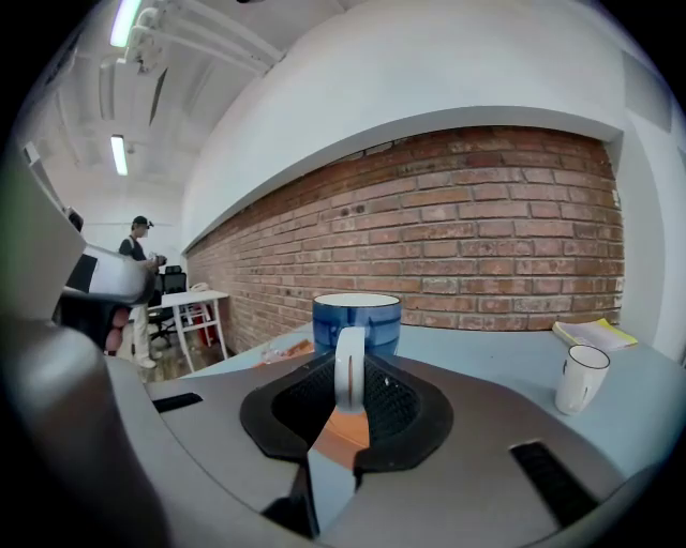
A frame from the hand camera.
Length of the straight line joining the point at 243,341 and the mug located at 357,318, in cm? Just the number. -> 159.3
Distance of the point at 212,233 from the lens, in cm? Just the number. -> 150.0
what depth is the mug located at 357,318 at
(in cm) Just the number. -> 11.1
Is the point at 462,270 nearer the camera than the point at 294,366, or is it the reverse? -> point at 294,366
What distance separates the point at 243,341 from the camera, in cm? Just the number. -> 124.4
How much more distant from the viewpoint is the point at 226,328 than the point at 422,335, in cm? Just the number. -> 100.2
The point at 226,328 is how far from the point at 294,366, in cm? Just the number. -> 196.2
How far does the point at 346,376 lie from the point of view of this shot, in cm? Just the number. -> 9.1
